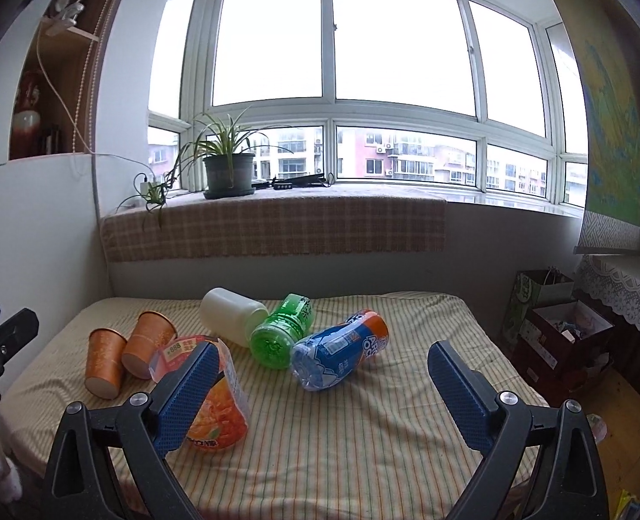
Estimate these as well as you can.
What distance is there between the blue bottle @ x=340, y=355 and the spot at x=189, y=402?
22.2 centimetres
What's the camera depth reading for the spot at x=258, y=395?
28.2 centimetres
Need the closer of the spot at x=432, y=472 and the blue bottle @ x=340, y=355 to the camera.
the spot at x=432, y=472
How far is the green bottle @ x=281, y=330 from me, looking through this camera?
31.8 centimetres
